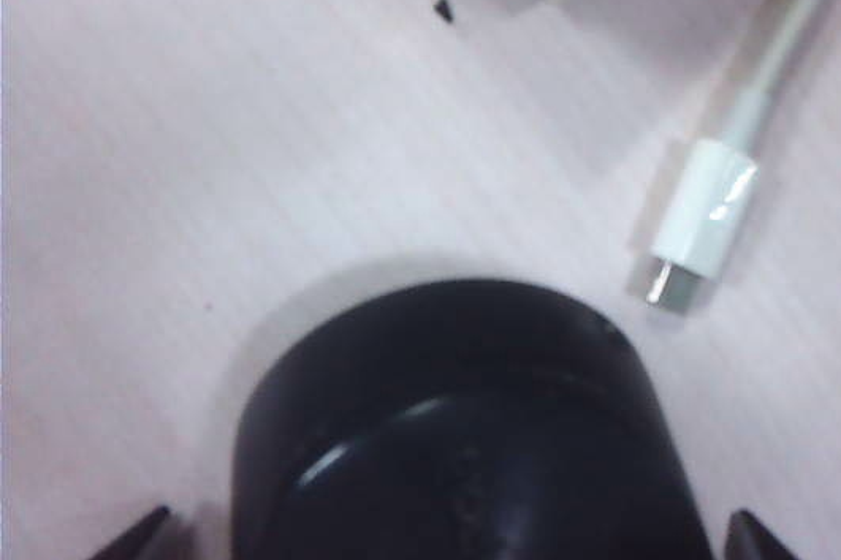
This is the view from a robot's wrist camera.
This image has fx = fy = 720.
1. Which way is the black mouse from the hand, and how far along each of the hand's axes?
To bring the fingertips to the black mouse, the gripper must move 0.3 centimetres to the right, 2.1 centimetres up and 0.7 centimetres back.
